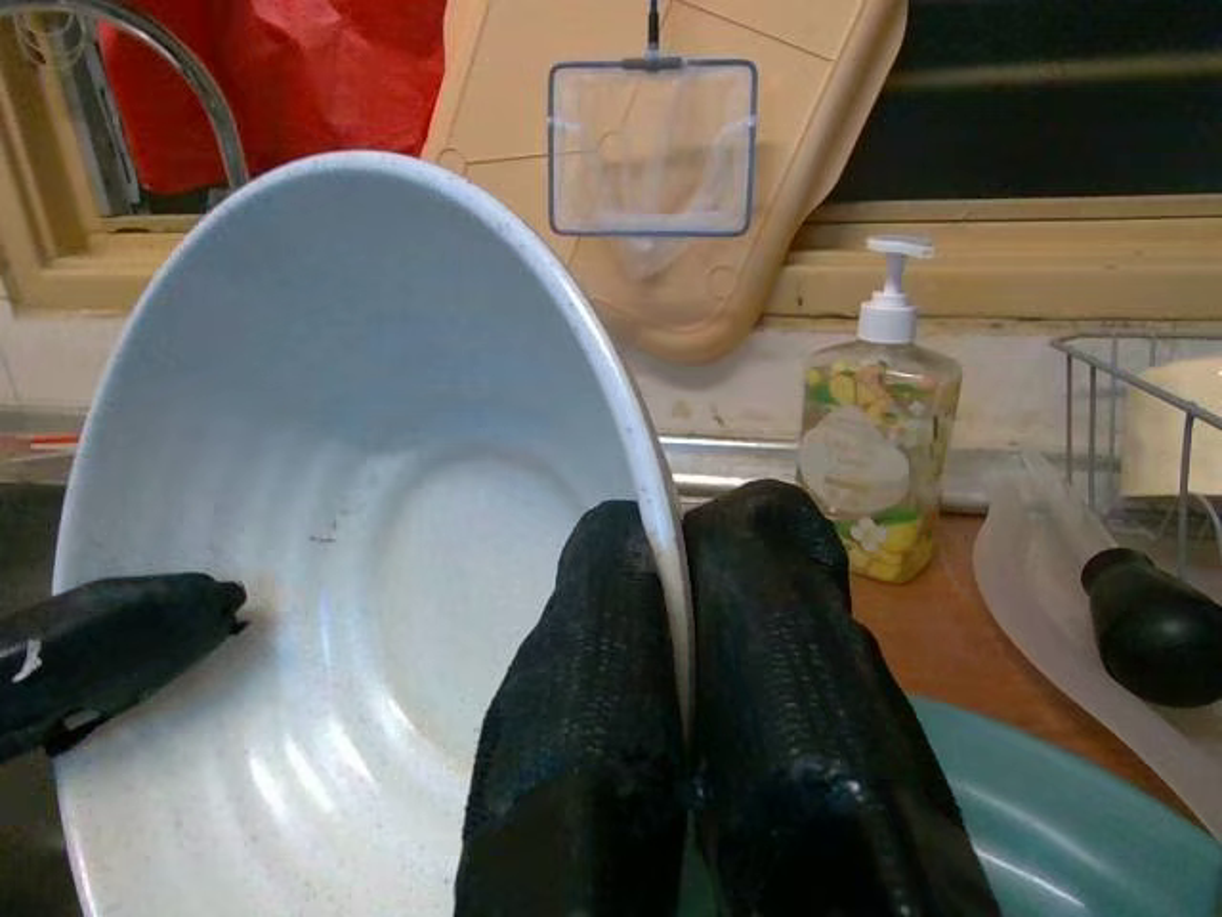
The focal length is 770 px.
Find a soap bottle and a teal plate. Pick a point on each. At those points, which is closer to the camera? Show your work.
Soap bottle: pixel (881, 402), depth ≈ 39.4 cm
Teal plate: pixel (1072, 841), depth ≈ 22.7 cm
Depths: 22.7 < 39.4
Closer to the camera: teal plate
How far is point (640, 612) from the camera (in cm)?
6.9
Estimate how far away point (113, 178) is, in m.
0.676
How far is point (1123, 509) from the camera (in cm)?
41.4
